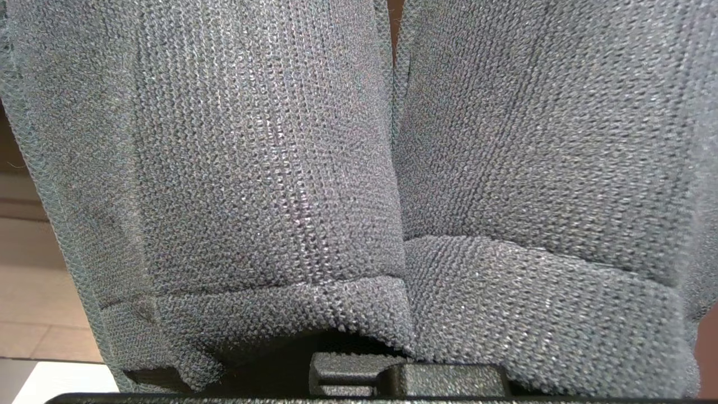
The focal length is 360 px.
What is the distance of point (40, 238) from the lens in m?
0.849

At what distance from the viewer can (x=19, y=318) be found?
0.719m

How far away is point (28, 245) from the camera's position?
0.836m

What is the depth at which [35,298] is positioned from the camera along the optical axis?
751 mm

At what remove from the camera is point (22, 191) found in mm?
846

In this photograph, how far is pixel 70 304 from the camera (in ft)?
2.448

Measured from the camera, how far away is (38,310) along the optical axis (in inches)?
28.92
